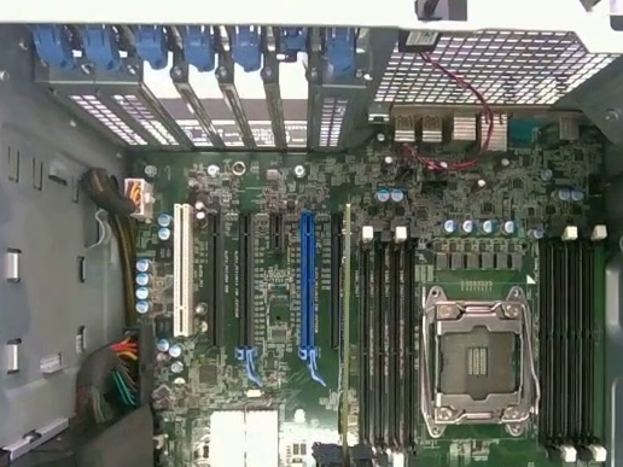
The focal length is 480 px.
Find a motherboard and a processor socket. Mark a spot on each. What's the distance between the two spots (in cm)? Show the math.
Motherboard: at (461, 404), depth ≈ 32.1 cm
Processor socket: at (478, 368), depth ≈ 32.3 cm
Difference in the image plane ≈ 2.7 cm
Depth difference = 32.3 - 32.1 = 0.2 cm
Distance = sqrt(difference in the image plane^2 + depth difference^2) = sqrt(2.7^2 + 0.2^2) = 2.7 cm
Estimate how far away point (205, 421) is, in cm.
31.9
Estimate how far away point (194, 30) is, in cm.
19.5
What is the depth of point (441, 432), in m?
0.324
